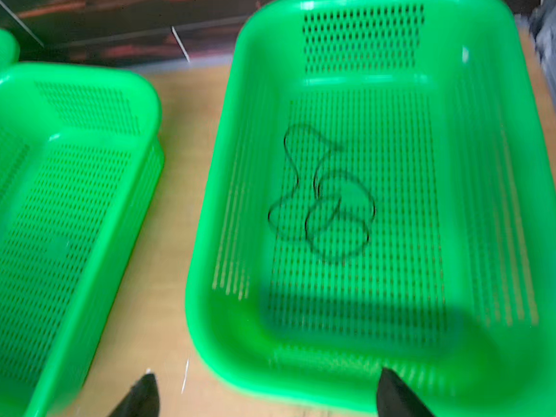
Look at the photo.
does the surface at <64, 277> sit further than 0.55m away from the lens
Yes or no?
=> no
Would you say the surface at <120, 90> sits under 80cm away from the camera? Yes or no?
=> yes
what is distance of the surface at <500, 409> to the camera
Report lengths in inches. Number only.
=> 8.0
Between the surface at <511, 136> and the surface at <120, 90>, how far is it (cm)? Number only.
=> 39.1
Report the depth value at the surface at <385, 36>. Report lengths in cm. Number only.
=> 36.9
